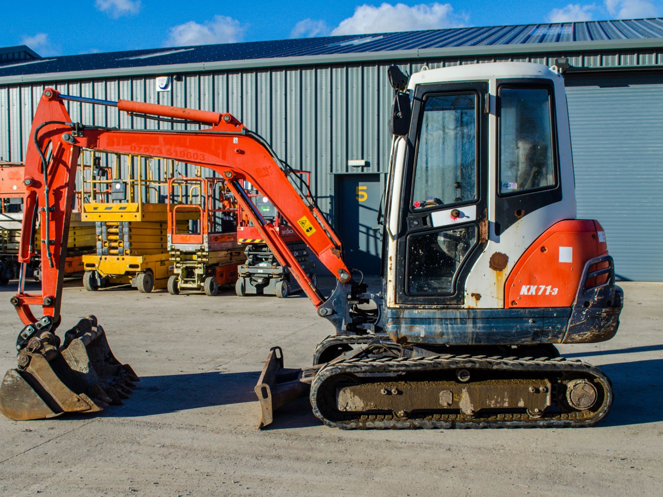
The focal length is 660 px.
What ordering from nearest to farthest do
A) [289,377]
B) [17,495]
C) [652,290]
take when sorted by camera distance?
[17,495], [289,377], [652,290]

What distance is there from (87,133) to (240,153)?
4.88 ft

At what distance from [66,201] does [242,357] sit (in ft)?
9.89

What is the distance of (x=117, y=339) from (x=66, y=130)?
398 centimetres

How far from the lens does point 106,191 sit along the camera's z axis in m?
15.0

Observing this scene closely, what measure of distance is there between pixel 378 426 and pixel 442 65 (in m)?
13.4

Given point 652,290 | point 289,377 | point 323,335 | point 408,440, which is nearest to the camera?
point 408,440

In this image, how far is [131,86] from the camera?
759 inches

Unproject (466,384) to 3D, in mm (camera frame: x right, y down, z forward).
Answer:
(1118, 1124, 5505)

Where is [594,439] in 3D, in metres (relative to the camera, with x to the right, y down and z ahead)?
(2.10, 1.53, 5.33)

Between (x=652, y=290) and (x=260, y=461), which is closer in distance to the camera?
(x=260, y=461)

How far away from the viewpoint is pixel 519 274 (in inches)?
213

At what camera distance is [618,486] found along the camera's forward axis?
4446mm

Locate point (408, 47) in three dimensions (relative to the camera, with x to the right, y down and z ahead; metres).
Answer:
(2.14, -5.60, 18.45)

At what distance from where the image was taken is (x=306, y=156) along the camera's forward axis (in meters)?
18.3

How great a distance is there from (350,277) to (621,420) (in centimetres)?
268

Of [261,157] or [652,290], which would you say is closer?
[261,157]

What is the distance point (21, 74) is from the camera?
21.7 metres

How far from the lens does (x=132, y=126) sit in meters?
18.9

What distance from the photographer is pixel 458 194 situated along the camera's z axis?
5402 millimetres

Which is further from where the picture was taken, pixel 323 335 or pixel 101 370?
pixel 323 335

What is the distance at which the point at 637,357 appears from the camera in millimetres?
8251

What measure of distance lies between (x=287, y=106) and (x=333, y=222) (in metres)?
3.48
